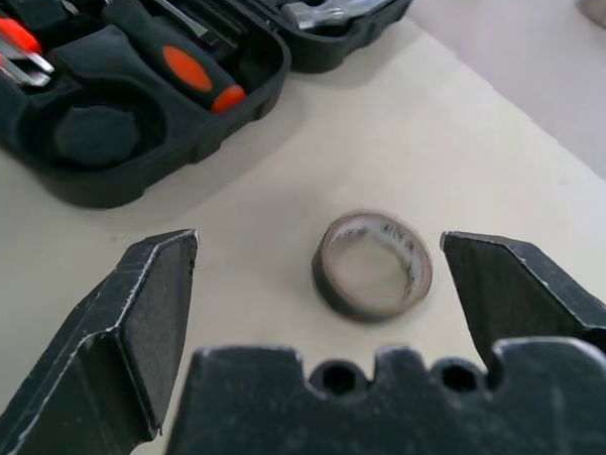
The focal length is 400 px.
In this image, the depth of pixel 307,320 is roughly 0.171 meters.
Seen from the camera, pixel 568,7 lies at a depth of 0.411 meters.
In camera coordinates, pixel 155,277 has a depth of 0.072 meters.
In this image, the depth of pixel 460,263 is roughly 0.099 meters.
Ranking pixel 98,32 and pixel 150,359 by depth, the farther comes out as pixel 98,32.
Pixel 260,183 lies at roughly 0.203 meters from the camera.
